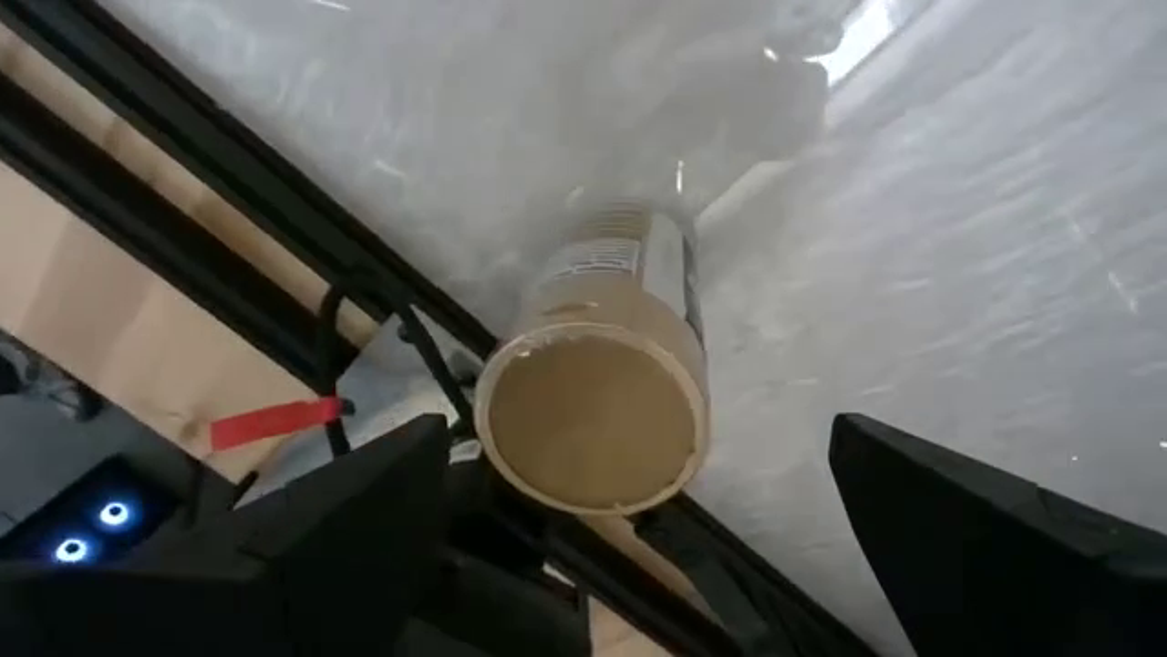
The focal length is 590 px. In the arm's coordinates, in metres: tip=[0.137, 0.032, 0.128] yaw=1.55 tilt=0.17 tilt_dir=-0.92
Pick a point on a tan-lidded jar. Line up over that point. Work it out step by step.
Tan-lidded jar: pixel (593, 395)
Where the gripper would land: (650, 358)
Error right in the picture ≈ -0.014 m
Error up in the picture ≈ -0.011 m
Picture right, in the arm's axes = (cos(yaw), sin(yaw)) = (cos(1.55), sin(1.55)) = (0.021, 1.000)
Picture up, in the arm's axes = (-sin(yaw), cos(yaw)) = (-1.000, 0.021)
Move = error right * picture right + error up * picture up = -0.014 * (0.021, 1.000) + (-0.011) * (-1.000, 0.021) = (0.011, -0.014) m
New position = tip + move = (0.137, 0.032) + (0.011, -0.014) = (0.148, 0.018) m
Distance to move = sqrt(0.011^2 + (-0.014)^2) = 0.018 m
Already lined up (within 0.02 m)? 0.018 < 0.02, so yes
